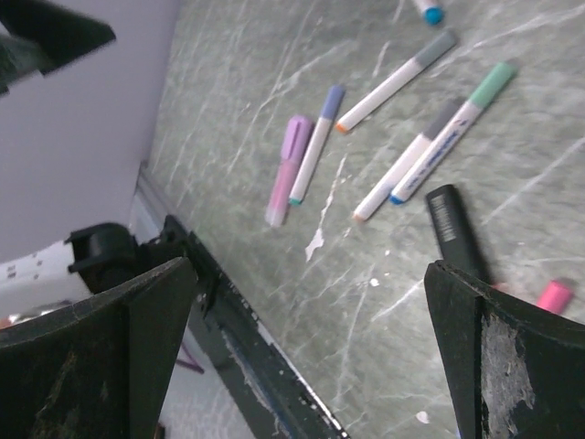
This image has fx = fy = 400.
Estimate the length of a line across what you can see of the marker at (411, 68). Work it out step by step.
Actual size ≈ 12.2 cm
Opposite edges: (337, 129), (453, 35)
Size in the image = √((453 - 337)² + (129 - 35)²) = 149 px
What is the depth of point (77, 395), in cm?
8.0
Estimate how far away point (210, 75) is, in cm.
57.7
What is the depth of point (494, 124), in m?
0.261
